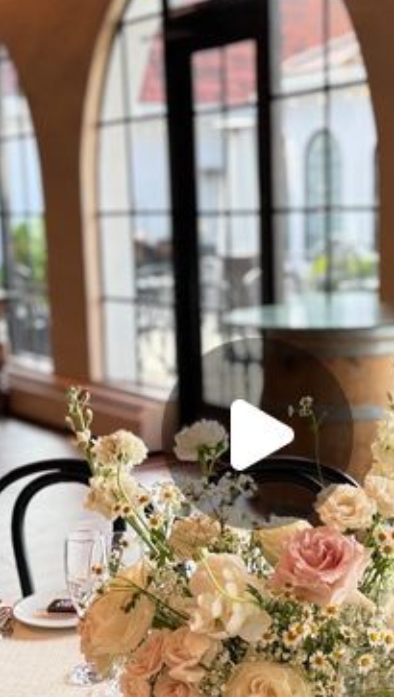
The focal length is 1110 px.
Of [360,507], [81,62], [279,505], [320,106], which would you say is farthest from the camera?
[81,62]

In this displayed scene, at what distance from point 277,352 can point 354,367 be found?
0.89 feet

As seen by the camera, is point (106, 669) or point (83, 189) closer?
point (106, 669)

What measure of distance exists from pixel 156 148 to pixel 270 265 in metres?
1.48

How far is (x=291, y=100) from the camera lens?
18.5ft

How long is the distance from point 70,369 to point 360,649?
6.48m

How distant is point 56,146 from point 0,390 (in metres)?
1.74

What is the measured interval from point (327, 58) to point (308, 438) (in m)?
2.58

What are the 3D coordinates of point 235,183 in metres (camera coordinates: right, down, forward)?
(0.21, -0.90, 6.14)

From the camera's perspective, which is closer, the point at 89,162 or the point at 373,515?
the point at 373,515

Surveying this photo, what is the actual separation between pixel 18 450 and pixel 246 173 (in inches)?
85.4

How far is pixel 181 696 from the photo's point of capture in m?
1.23

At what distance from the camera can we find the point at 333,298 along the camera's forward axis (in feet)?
15.4

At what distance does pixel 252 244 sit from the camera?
6.06m

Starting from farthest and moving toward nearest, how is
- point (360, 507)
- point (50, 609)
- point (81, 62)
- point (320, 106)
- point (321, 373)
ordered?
1. point (81, 62)
2. point (320, 106)
3. point (321, 373)
4. point (50, 609)
5. point (360, 507)

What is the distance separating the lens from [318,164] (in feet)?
19.0

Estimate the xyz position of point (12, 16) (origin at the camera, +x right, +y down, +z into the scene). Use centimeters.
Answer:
(-123, -222, 772)

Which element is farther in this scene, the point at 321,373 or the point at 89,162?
the point at 89,162

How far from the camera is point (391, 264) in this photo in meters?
4.55

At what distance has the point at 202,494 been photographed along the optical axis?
1.37 meters

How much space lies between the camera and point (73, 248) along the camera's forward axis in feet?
24.0

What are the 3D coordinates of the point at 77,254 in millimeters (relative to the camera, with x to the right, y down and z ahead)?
(-763, -600, 7267)

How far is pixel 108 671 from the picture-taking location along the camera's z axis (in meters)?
1.35
